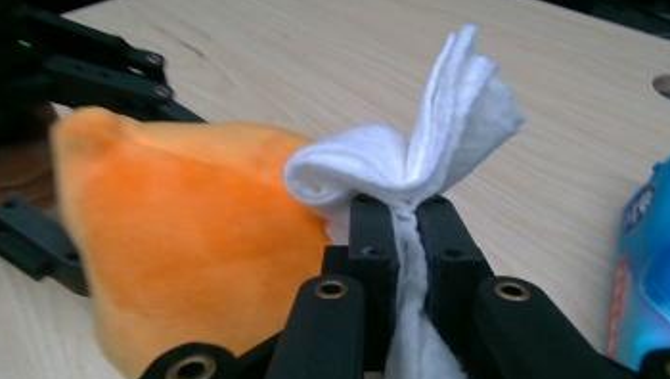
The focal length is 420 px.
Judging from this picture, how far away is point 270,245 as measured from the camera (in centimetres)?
11.0

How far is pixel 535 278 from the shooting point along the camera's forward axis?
0.224 metres

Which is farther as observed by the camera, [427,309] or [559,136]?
[559,136]

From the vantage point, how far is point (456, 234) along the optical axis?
83mm

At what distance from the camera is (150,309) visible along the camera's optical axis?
11.0 centimetres

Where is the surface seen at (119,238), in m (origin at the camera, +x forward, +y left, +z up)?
(0.127, 0.064, -0.015)

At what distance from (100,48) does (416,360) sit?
0.191 meters

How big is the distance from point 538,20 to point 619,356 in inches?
15.33

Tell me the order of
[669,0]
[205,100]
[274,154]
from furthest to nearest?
[669,0] → [205,100] → [274,154]

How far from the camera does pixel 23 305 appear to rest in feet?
0.758

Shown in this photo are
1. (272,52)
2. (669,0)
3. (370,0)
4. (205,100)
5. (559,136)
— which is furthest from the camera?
(669,0)

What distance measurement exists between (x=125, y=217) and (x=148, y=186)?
1.1 cm

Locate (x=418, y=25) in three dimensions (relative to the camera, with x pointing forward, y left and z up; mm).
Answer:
(436, -88, 173)

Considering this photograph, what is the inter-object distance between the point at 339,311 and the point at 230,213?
5.7cm

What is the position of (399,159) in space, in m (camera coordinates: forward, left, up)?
(0.103, -0.016, 0.007)

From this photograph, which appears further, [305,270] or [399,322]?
[305,270]

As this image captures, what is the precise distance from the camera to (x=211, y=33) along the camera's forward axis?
441mm

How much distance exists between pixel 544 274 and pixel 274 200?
0.586 ft

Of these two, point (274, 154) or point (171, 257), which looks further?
point (274, 154)

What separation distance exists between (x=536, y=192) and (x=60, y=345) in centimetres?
28.7

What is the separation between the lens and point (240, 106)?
34.9 centimetres

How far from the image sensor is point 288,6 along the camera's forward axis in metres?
0.481

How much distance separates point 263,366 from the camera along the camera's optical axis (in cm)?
6.3
